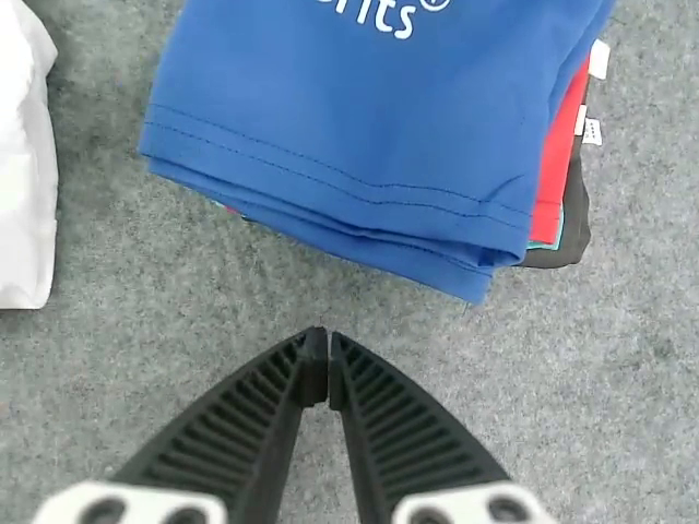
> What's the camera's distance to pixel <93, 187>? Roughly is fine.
21 cm.
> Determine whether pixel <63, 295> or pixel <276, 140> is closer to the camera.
Pixel <276, 140>.
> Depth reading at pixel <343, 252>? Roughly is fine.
18 cm.
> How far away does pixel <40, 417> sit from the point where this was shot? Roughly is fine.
21 cm.
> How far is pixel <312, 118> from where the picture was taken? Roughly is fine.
18 cm.
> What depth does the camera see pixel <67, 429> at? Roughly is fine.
21 cm.
